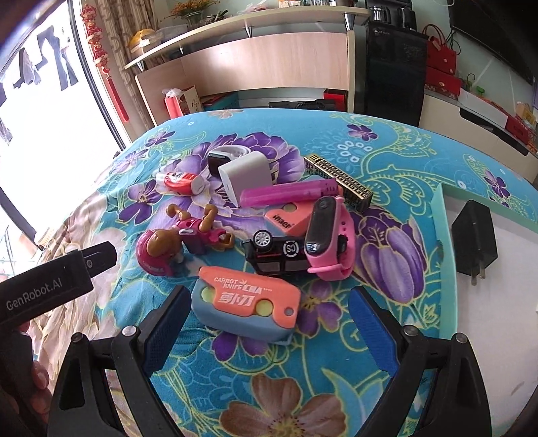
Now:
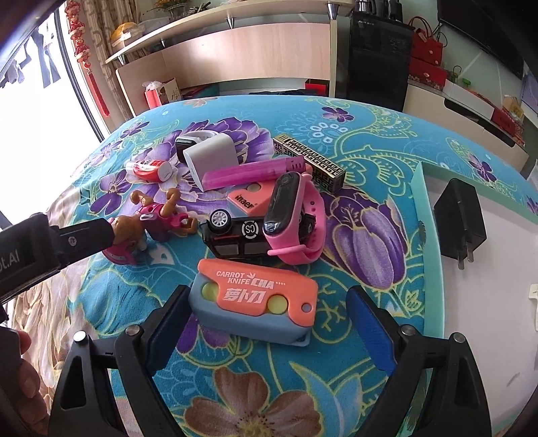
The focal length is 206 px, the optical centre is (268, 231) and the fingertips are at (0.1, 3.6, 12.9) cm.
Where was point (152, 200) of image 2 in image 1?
[189, 215]
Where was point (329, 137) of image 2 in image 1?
[356, 156]
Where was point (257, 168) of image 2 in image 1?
[293, 189]
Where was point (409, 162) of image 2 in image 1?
[429, 181]
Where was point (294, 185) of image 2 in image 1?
[331, 209]
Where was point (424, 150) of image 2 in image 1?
[443, 168]
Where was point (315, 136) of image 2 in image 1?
[343, 155]
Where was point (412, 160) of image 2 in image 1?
[431, 179]
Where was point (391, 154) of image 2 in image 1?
[413, 174]
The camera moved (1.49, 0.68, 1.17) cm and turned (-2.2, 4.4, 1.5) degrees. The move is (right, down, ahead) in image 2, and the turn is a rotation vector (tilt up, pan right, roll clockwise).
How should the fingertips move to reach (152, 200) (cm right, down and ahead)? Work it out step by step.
In image 1: (189, 215)
Lens distortion: too large to triangulate
Depth by eye ≈ 14.9 cm
Right of the camera ≈ -9.5 cm
Down from the camera ≈ -2.5 cm
Offset = (right, down, depth) - fingertips = (-9.5, -2.5, 14.9) - (0.1, 3.6, 12.9) = (-9.6, -6.1, 2.0) cm
Would the fingertips close on that exact spot? no
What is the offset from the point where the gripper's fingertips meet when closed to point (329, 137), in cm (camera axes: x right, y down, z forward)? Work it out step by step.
In image 1: (356, 156)
Lens distortion: too large to triangulate
Depth by eye ≈ 20.9 cm
Right of the camera ≈ 7.0 cm
Down from the camera ≈ -10.6 cm
Offset = (right, down, depth) - fingertips = (7.0, -10.6, 20.9) - (0.1, 3.6, 12.9) = (6.9, -14.2, 8.0) cm
Would the fingertips close on that exact spot? no
